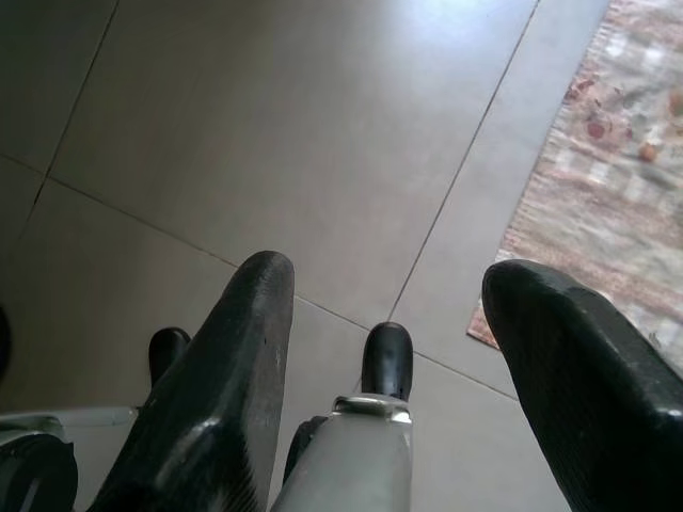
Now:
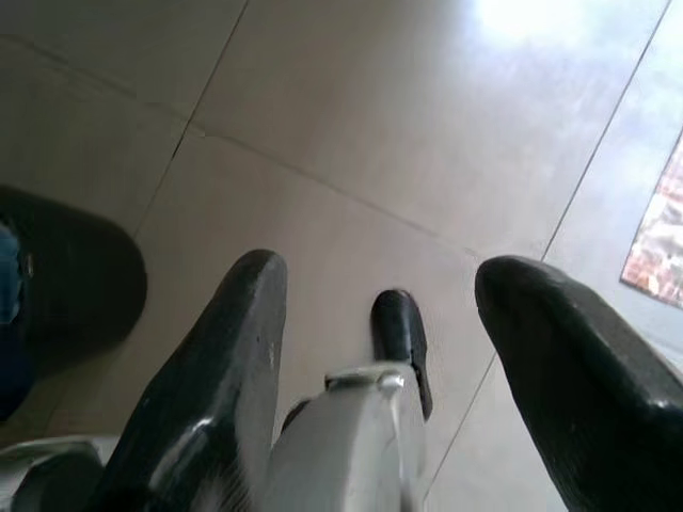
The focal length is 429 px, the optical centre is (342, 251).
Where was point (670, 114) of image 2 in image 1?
[512, 171]
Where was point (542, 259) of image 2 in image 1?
[394, 313]
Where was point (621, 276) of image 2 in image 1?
[467, 330]
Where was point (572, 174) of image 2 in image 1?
[422, 229]
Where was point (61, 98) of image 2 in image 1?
out of view
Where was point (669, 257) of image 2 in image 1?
hidden
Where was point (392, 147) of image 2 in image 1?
[246, 204]
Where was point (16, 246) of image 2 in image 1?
out of view
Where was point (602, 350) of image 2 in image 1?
on the gripper
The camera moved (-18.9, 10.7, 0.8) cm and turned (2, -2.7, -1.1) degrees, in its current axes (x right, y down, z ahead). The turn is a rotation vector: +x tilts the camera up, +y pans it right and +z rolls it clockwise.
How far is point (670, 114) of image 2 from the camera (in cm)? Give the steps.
In image 1: (512, 171)
Lens distortion: small
With the camera's turn undone = (512, 171) rotated by (-2, 2.7, 1.1) degrees = (536, 188)
Disparity in x = 536 - 670 = -134 px
Pixels from centre = 536 - 342 = 194 px
Depth = (focal length × move right - pixels from centre × move ahead) / disparity = (429 × (-18.9) - 194 × 0.8) / (-134) = (-8108.1 - 155.2) / (-134) = -8263.3 / (-134) = 61.7 cm
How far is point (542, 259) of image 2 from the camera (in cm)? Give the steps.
In image 1: (394, 313)
Lens distortion: small
With the camera's turn undone = (394, 313) rotated by (-2, 2.7, 1.1) degrees = (414, 330)
Disparity in x = 414 - 542 = -128 px
Pixels from centre = 414 - 342 = 72 px
Depth = (focal length × move right - pixels from centre × move ahead) / disparity = (429 × (-18.9) - 72 × 0.8) / (-128) = (-8108.1 - 57.6) / (-128) = -8165.7 / (-128) = 63.8 cm
